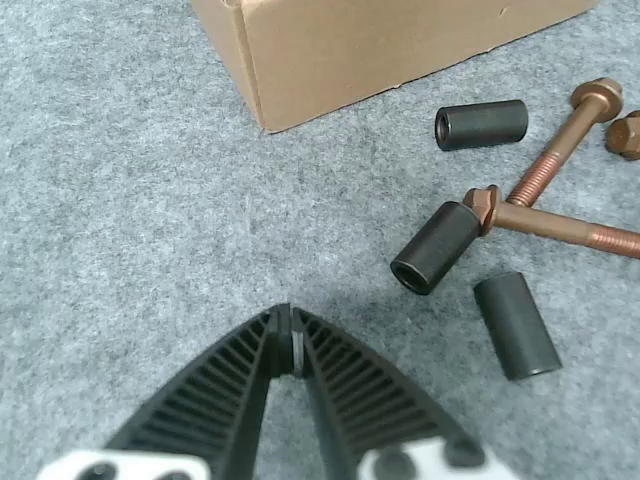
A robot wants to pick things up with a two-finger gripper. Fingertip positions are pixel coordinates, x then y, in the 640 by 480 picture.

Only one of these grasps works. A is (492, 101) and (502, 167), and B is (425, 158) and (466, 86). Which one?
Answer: A

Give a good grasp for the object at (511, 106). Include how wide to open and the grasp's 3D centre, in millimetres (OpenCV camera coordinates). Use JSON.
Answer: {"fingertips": [[451, 171], [494, 98]], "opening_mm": 46, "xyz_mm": [68, -47, 199]}

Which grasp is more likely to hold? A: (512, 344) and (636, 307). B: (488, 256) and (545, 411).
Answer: B

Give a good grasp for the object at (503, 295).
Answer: [[456, 342], [560, 317]]

